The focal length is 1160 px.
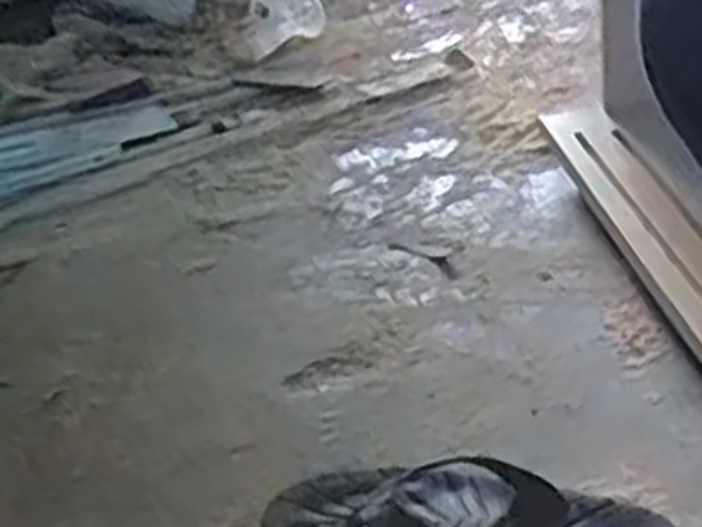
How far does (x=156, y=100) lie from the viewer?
157.9cm

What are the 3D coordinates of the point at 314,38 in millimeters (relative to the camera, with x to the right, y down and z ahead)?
(-50, -321, 1713)

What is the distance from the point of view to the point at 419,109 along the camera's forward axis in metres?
1.456

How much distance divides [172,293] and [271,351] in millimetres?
162

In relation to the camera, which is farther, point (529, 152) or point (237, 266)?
point (529, 152)

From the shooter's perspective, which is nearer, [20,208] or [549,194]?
[549,194]

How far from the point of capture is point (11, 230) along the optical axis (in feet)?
4.213

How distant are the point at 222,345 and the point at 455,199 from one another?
0.322 metres

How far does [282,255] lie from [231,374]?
21.7 centimetres

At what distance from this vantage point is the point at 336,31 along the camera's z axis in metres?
1.710

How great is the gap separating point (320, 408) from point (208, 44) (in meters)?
0.972

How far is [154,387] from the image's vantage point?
986mm

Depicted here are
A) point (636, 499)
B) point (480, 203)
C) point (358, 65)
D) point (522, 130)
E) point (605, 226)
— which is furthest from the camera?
point (358, 65)

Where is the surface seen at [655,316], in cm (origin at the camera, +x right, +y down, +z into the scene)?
(25.9, 4.5, 96.9)

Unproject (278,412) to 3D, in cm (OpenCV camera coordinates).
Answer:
(-5.7, 11.8, 92.6)

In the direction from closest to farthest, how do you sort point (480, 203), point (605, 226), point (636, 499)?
point (636, 499), point (605, 226), point (480, 203)

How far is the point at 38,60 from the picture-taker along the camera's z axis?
5.584ft

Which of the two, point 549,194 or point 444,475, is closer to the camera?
point 444,475

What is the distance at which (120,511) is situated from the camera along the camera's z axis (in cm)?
84.7

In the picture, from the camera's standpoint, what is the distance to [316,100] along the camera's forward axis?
152.6 centimetres

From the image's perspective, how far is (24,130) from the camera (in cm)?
149.3

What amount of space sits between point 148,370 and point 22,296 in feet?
0.714

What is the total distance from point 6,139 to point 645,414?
3.059 ft
